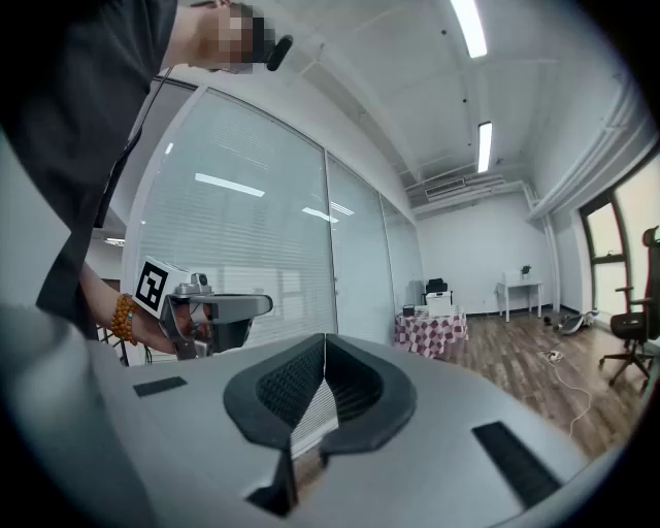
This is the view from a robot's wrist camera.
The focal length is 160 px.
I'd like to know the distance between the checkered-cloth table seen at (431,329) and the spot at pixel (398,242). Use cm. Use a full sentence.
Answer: The straight-line distance between the checkered-cloth table seen at (431,329) and the spot at pixel (398,242) is 144.5 centimeters.
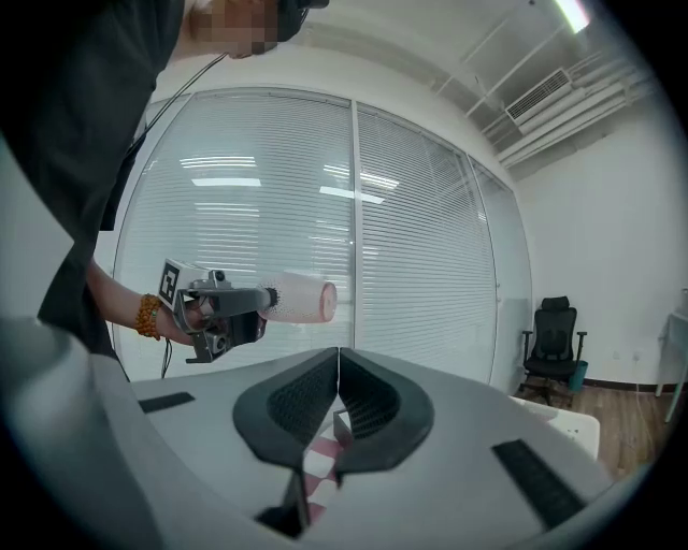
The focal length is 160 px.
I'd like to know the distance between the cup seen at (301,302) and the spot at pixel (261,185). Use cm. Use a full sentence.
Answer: The straight-line distance between the cup seen at (301,302) and the spot at pixel (261,185) is 61.1 centimeters.
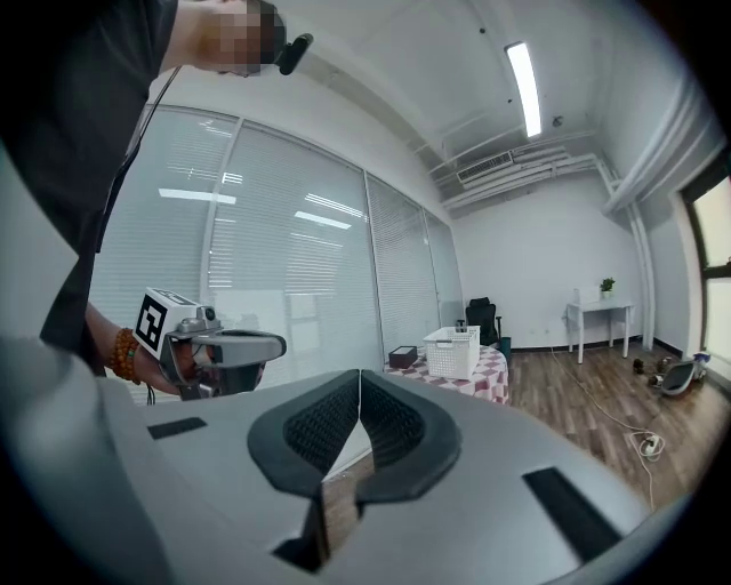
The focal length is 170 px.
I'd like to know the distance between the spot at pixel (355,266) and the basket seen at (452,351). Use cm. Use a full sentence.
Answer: The straight-line distance between the spot at pixel (355,266) and the basket seen at (452,351) is 82.1 centimeters.
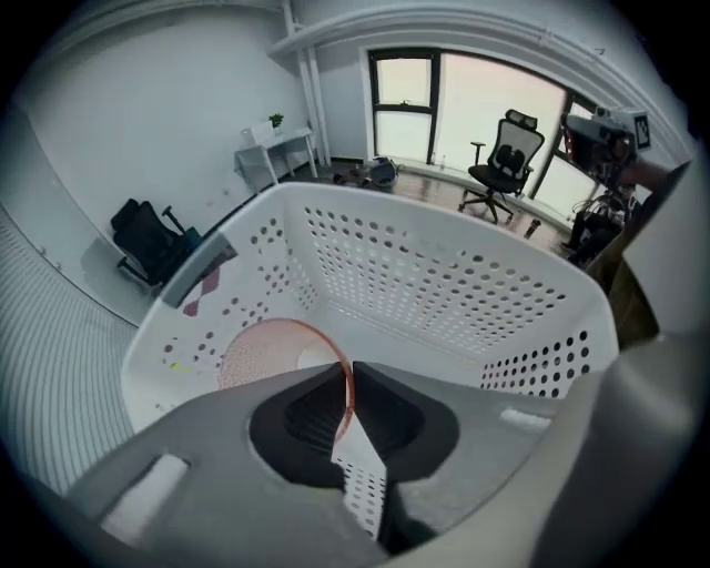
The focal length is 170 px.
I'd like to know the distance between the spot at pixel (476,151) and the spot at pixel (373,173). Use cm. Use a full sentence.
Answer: The straight-line distance between the spot at pixel (476,151) and the spot at pixel (373,173) is 131.5 centimeters.
